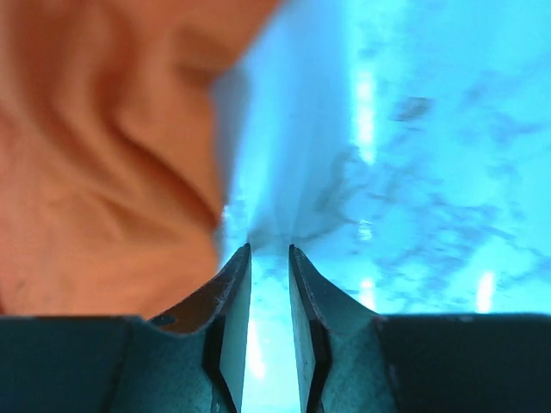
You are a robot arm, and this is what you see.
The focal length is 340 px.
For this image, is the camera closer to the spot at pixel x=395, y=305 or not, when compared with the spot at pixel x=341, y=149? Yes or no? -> No
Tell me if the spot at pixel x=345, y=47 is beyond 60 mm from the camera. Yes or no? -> Yes
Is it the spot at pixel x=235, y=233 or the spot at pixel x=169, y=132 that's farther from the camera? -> The spot at pixel x=235, y=233
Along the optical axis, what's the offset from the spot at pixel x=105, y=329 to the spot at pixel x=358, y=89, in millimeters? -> 84 mm
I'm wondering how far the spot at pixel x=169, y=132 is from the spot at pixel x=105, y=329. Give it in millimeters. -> 104 mm
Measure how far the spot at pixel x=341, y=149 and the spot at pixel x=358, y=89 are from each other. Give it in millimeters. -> 23 mm
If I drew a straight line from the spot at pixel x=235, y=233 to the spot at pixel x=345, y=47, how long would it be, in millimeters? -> 87 mm
